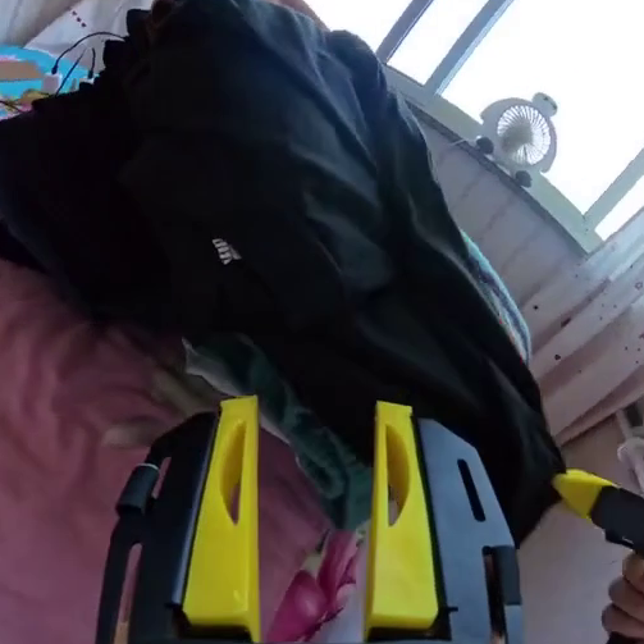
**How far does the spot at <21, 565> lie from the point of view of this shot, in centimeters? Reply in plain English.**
The spot at <21, 565> lies at roughly 14.2 cm from the camera.

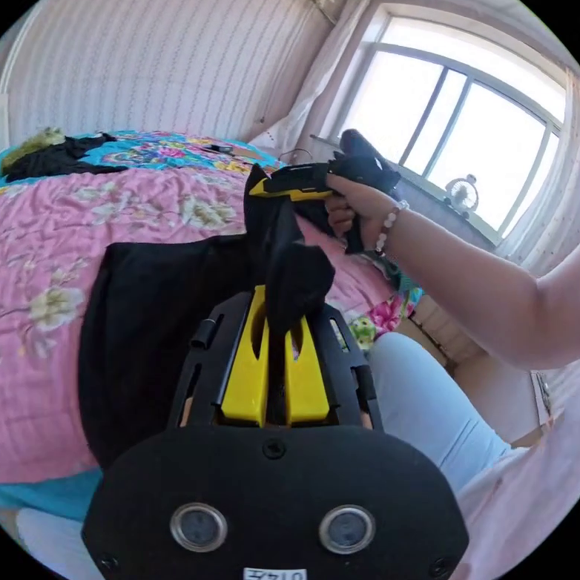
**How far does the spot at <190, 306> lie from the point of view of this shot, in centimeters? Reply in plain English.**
The spot at <190, 306> lies at roughly 30.6 cm from the camera.

